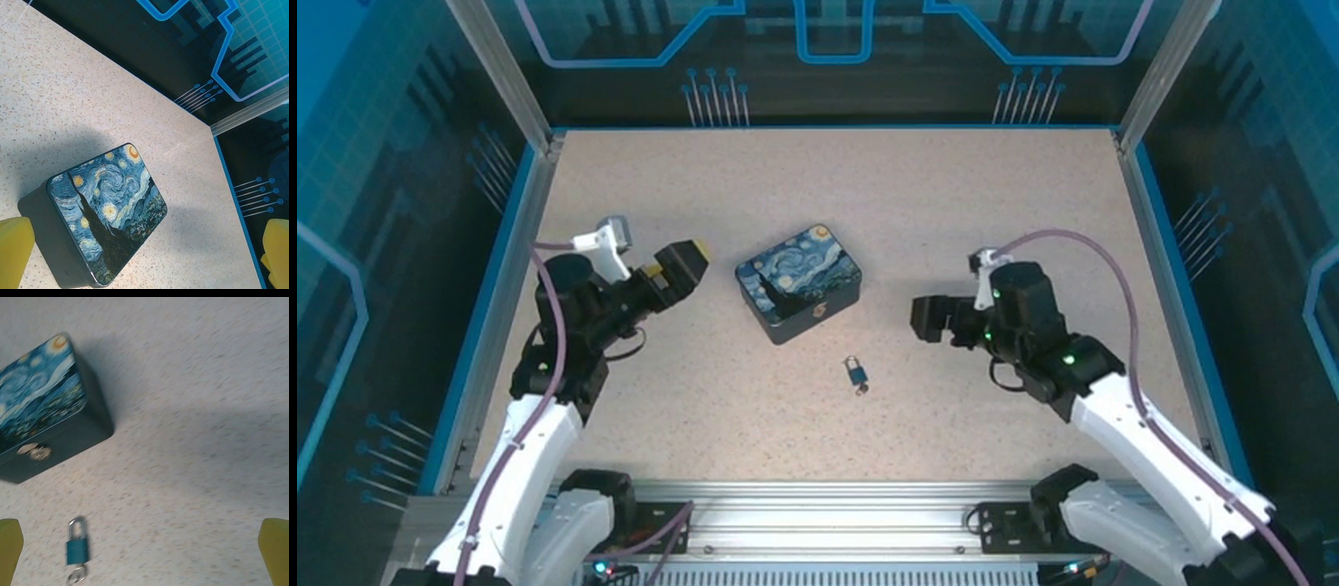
The padlock seen at (78,549) on the left side of the tool? Reply YES or NO.
Answer: YES.
What is the vertical displacement of the padlock seen at (78,549) from the gripper axis in the tool frame?
Answer: Down: 14.3 centimetres.
How much reach is still needed along the approach axis to get level with the padlock seen at (78,549)?
Answer: About 10.9 centimetres.
